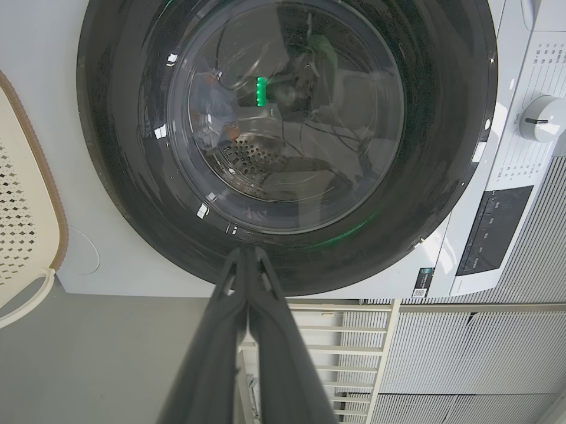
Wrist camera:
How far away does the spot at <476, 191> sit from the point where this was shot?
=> about 38.2 cm
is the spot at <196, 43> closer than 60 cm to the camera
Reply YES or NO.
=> YES
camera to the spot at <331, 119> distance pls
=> about 37.3 cm
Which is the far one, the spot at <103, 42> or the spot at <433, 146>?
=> the spot at <433, 146>
